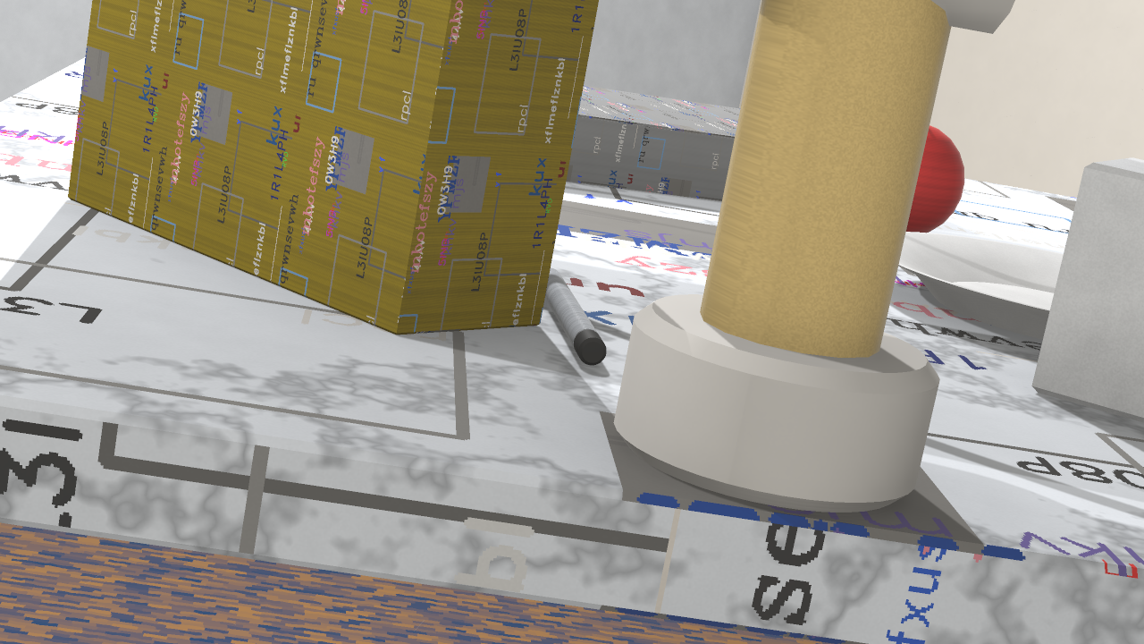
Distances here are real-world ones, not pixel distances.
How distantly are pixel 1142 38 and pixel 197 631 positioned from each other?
2.261 metres

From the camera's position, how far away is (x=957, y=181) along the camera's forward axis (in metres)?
0.908

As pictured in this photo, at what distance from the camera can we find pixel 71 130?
79.4 cm

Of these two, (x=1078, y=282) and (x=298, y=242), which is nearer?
(x=298, y=242)

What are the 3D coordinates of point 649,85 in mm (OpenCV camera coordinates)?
(178, -544, 4408)

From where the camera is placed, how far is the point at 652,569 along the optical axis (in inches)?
17.60

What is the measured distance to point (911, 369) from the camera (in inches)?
18.17

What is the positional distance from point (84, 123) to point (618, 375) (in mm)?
217

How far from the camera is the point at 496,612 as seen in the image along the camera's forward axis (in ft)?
8.026

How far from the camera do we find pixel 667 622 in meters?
2.518

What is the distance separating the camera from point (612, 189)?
0.909 meters

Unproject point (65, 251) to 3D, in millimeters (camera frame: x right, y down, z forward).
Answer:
(-153, -21, 577)

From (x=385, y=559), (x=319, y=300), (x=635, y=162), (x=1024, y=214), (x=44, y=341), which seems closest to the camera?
(x=385, y=559)

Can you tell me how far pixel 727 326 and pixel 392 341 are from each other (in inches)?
4.65

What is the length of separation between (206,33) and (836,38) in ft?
0.778

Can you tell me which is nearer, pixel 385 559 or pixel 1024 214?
pixel 385 559

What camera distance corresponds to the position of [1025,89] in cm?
386.6
